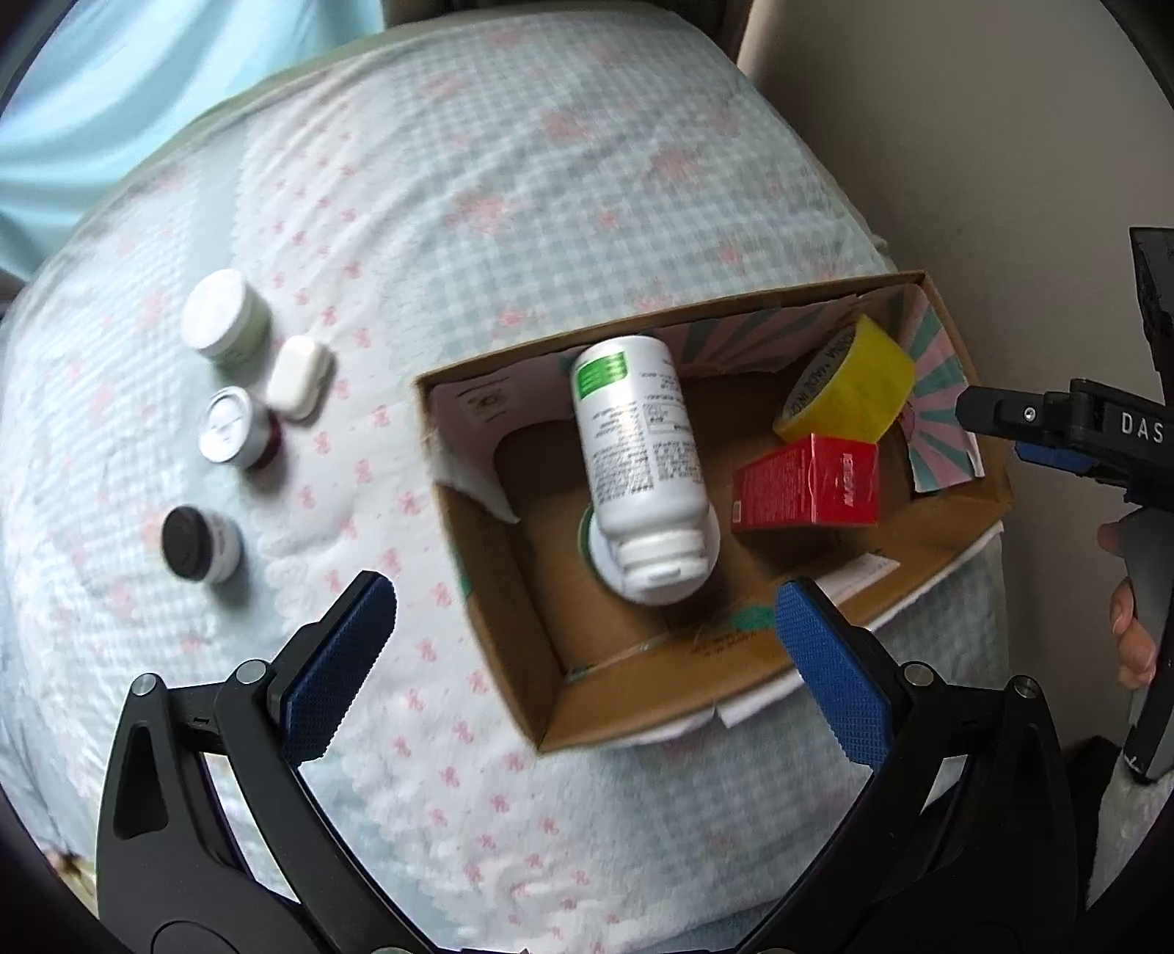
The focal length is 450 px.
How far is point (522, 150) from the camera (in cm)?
32.0
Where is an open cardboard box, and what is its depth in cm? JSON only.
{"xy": [508, 632], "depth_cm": 18.7}
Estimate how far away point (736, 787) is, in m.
0.237
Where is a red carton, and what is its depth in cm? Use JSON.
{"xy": [807, 481], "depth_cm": 18.7}
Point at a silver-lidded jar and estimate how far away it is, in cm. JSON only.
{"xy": [235, 428], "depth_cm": 23.2}
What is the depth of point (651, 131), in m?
0.336
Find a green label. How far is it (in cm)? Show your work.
Pixel: (602, 376)
Endpoints: (577, 385), (625, 361)
Apparent size = sqrt((625 - 577)^2 + (385 - 361)^2) = 54 px
Real size: about 2.3 cm
Distance from the camera = focal length * real size / apparent size = 450 * 2.3 / 54 = 19.2 cm
